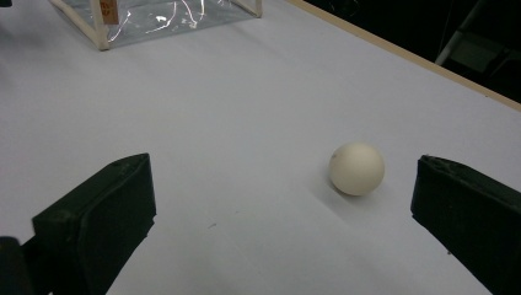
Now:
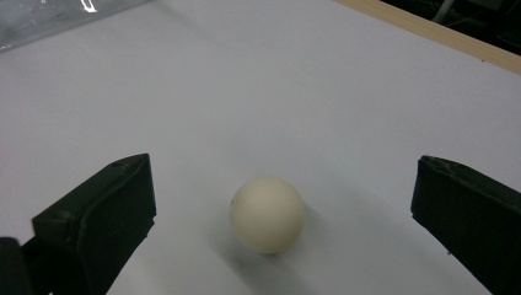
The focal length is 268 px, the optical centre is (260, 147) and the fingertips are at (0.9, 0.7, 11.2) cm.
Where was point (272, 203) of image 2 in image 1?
[367, 155]
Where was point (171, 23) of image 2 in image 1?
[247, 42]
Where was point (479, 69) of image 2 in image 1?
[485, 101]
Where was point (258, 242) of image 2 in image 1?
[350, 184]
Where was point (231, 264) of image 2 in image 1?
[323, 201]
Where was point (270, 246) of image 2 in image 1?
[357, 189]
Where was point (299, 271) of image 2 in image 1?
[368, 216]
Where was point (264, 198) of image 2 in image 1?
[362, 152]
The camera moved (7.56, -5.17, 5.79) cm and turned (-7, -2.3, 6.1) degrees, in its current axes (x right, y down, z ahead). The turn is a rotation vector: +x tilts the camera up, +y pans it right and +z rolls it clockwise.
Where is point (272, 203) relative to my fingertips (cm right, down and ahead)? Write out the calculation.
Same point in image 1: (367, 155)
Lens distortion: small
With the camera's turn undone = (367, 155) rotated by (7, 2.3, -6.1) degrees = (379, 110)
Shift in x = 379 - 272 = 107 px
Pixels from centre = 379 - 260 = 119 px
Depth = (focal length · move right - pixels from centre · move ahead) / shift = (268 · 7.56 - 119 · 5.79) / 107 = (2026.08 - 689.01) / 107 = 1337.07 / 107 = 12.5 cm
Right of the camera = (x - centre x) · depth / focal length = (272 - 260) · 12.5 / 268 = 0.6 cm
Down from the camera = (y - centre y) · depth / focal length = (203 - 147) · 12.5 / 268 = 2.6 cm
From the fingertips = (right, down, depth) - fingertips = (0.6, 2.6, 12.5) - (0.9, 0.7, 11.2) = (-0.3, 1.9, 1.3) cm
If I closed now, would that point be between the fingertips? no
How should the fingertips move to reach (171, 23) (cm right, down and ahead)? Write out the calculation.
Same point in image 1: (247, 42)
Lens distortion: small
With the camera's turn undone = (247, 42) rotated by (7, 2.3, -6.1) degrees = (244, 4)
Shift in x = 244 - 171 = 73 px
Pixels from centre = 244 - 260 = -16 px
Depth = (focal length · move right - pixels from centre · move ahead) / shift = (268 · 7.56 - (-16) · 5.79) / 73 = (2026.08 - (-92.64)) / 73 = 2118.72 / 73 = 29.0 cm
Right of the camera = (x - centre x) · depth / focal length = (171 - 260) · 29.0 / 268 = -9.6 cm
Down from the camera = (y - centre y) · depth / focal length = (23 - 147) · 29.0 / 268 = -13.4 cm
From the fingertips = (right, down, depth) - fingertips = (-9.6, -13.4, 29.0) - (0.9, 0.7, 11.2) = (-10.5, -14.1, 17.8) cm
If I closed now, would that point be between the fingertips? no
